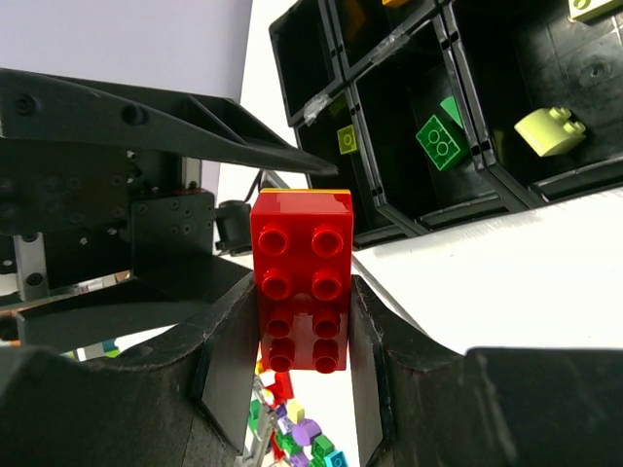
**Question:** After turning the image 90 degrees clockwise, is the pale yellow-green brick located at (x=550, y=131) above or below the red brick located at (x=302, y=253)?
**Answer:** below

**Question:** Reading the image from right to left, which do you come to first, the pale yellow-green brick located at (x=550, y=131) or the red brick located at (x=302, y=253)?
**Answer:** the pale yellow-green brick

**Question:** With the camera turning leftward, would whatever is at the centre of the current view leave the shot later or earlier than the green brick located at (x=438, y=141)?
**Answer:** later

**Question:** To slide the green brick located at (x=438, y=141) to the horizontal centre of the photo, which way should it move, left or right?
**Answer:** left

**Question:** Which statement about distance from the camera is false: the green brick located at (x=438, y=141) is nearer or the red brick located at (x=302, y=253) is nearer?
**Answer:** the green brick is nearer

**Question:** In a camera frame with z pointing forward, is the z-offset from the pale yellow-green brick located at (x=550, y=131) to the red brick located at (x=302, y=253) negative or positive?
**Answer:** negative

